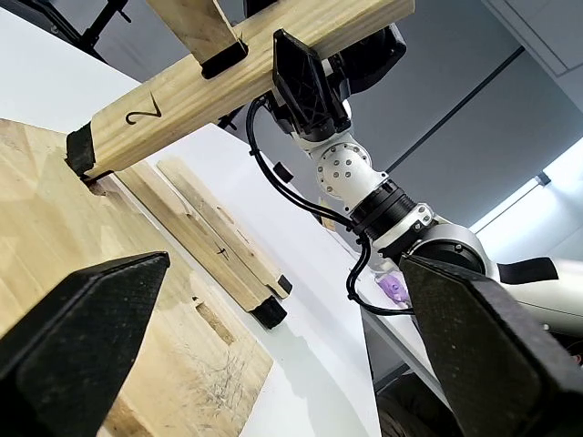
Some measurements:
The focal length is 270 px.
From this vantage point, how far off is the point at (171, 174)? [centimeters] roughly 35.8 cm
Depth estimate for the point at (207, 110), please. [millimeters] roughly 176 mm
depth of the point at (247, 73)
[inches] roughly 6.3 in
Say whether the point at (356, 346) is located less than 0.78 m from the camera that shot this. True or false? true
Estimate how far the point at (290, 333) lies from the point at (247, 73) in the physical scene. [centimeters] roughly 26.6 cm
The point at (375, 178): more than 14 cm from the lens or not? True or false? true
